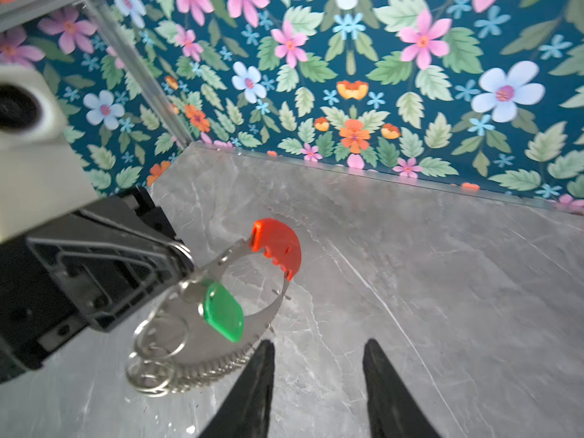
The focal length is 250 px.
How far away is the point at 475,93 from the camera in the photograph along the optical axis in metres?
0.365

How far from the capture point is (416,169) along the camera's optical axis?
0.521m

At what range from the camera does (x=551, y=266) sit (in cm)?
35.1

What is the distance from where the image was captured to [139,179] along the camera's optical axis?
80.7 centimetres

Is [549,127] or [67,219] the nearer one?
[67,219]

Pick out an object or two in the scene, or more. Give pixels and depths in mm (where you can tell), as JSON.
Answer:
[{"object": "split rings", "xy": [161, 352]}, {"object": "marble table", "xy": [442, 303], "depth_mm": 369}, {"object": "keyring", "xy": [252, 329]}, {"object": "green key tag", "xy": [224, 313]}]

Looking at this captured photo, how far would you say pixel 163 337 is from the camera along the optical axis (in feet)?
0.397

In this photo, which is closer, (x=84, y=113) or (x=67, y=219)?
(x=67, y=219)

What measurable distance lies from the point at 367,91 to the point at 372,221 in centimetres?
23.8

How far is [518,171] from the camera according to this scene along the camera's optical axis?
1.356 feet

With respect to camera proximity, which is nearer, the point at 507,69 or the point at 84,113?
the point at 507,69

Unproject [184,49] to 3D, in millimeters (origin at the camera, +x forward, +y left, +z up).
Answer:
(595, 248, 374)

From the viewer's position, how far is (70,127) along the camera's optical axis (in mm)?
647

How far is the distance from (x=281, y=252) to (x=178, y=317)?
0.081 meters

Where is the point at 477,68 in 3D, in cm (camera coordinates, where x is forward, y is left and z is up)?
(34.0, -28.2, 21.5)

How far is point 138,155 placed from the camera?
0.788m

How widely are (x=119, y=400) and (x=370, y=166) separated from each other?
62.5cm

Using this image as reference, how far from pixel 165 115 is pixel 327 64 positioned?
57.7 cm
